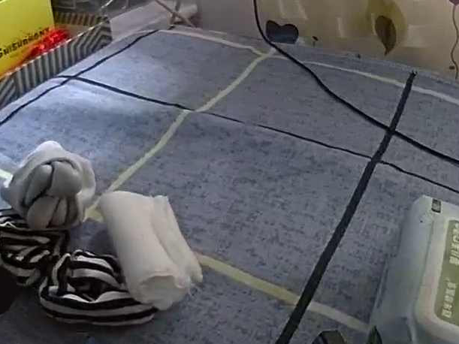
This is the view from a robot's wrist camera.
Query: Should the operator aim the camera further right or left to push the white towel at x=158, y=262 out of the frame sooner?
Result: right
Query: To centre the white cloth at x=50, y=191, which direction would be productive to pan, right or left?
Result: left
